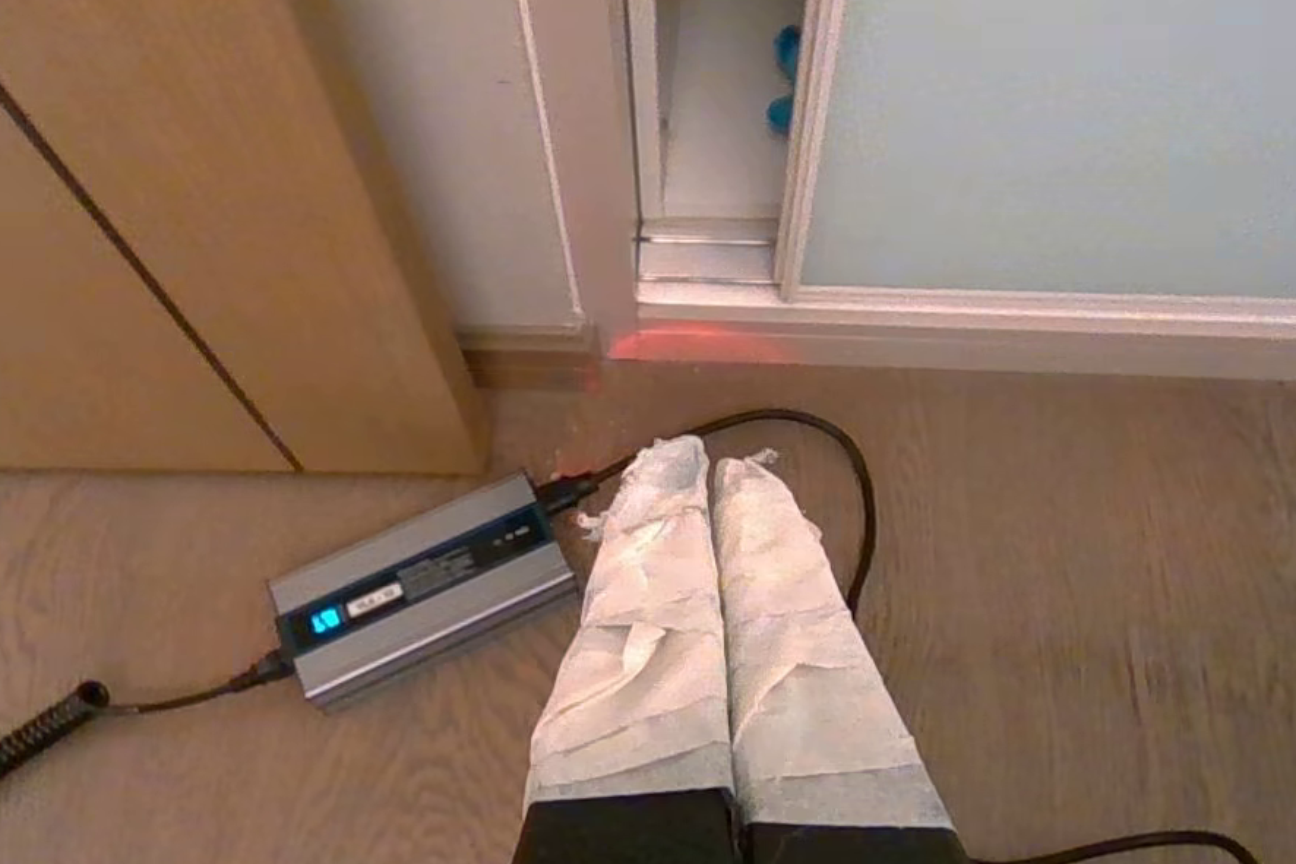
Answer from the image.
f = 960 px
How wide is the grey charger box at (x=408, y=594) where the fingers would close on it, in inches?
About 4.3 in.
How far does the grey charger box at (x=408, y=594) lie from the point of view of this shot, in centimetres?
About 74.8 cm.
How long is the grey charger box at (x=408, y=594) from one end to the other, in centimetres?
About 22.7 cm.
